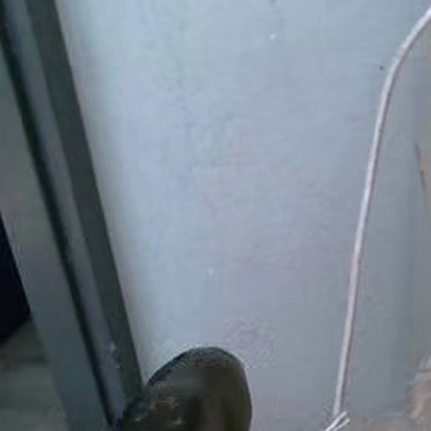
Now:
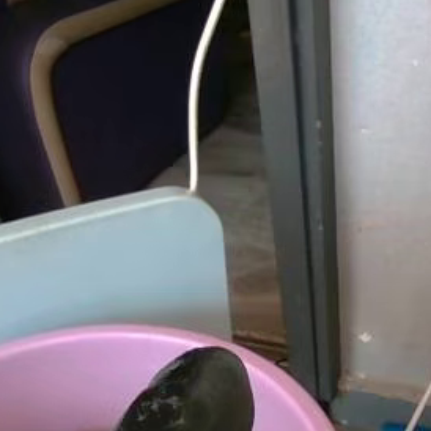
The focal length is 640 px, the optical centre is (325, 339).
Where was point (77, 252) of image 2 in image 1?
out of view
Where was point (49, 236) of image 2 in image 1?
out of view
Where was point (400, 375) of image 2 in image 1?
out of view
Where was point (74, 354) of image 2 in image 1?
out of view
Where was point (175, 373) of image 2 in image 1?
on the gripper
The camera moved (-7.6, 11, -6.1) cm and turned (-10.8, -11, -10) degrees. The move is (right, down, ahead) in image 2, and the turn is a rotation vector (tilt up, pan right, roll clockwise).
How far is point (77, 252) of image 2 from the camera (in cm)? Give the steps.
Same point in image 1: out of view, so can't triangulate
Estimated depth ≈ 45.4 cm
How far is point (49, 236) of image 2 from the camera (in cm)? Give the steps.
Same point in image 1: out of view, so can't triangulate
Estimated depth ≈ 44.1 cm
